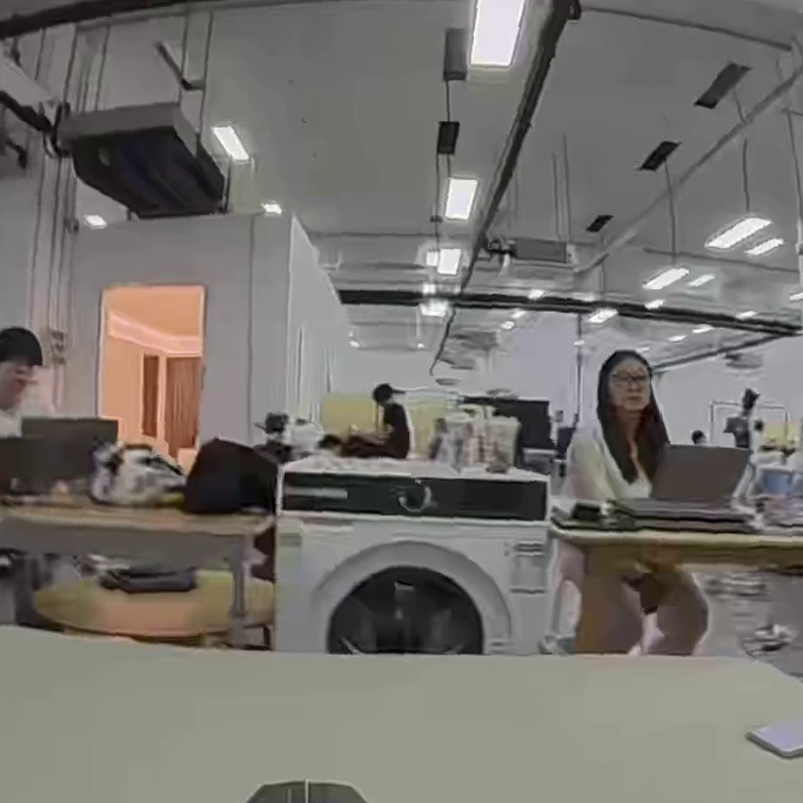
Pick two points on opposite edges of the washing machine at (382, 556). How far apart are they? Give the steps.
Physical size ≈ 58.7 cm
Edges: (278, 553), (551, 561)
Size in the image = √((551 - 278)² + (561 - 553)²) = 273 px
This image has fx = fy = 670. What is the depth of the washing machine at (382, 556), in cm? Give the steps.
Depth = focal length × physical size / size in the image = 670 × 58.7 / 273 = 144.1 cm
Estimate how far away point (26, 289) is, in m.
5.813
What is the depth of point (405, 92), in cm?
688.7
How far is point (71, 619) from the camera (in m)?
1.691
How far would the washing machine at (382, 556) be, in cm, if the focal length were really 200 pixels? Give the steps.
Depth = focal length × physical size / size in the image = 200 × 58.7 / 273 = 43.0 cm
